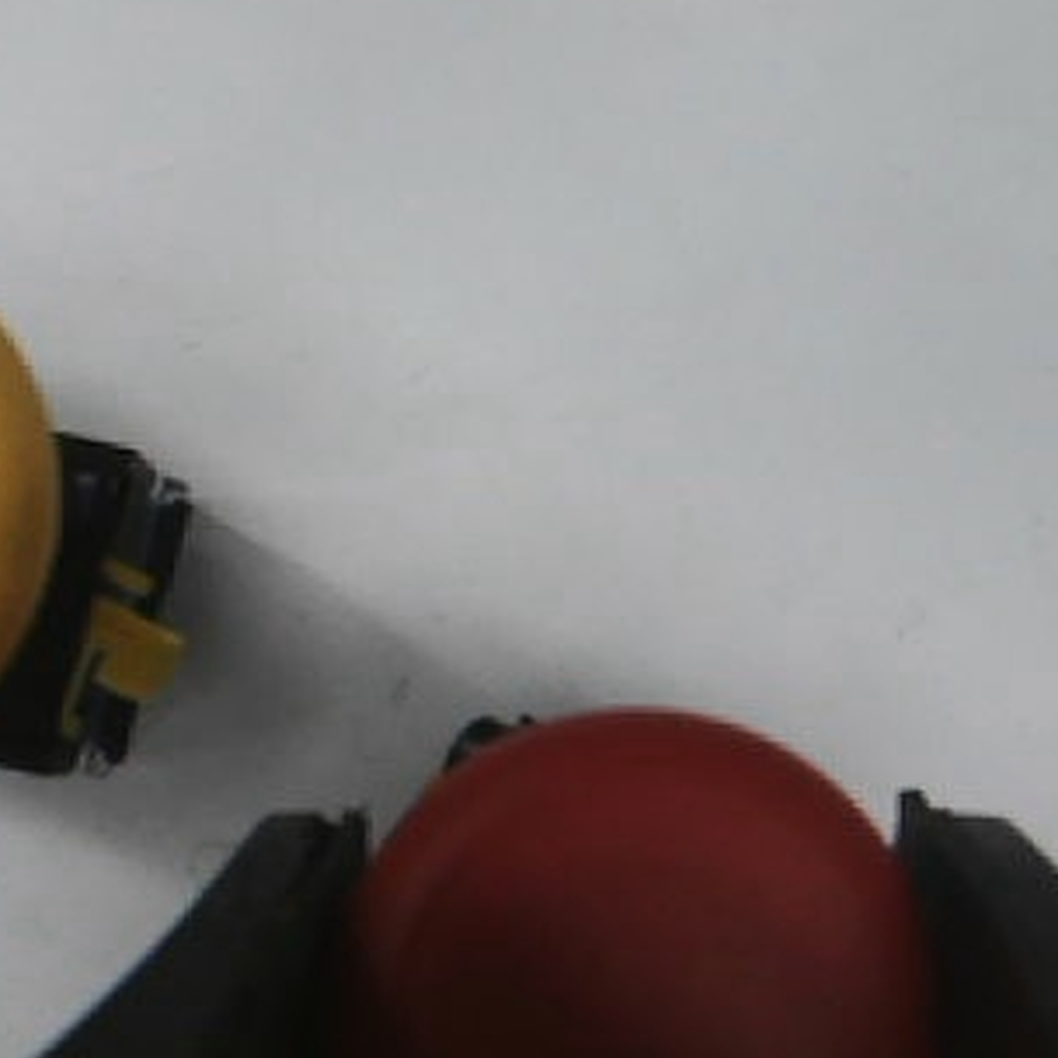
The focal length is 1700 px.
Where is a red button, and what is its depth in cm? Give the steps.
Location: (638, 965)
Edges: (339, 1040), (927, 1040)
Apparent size = 927 - 339 = 588 px
Physical size ≈ 3.6 cm
Depth = focal length · physical size / apparent size = 1700 · 3.6 / 588 = 10.4 cm
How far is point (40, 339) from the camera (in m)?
0.182
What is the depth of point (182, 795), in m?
0.178
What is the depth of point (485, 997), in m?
0.103
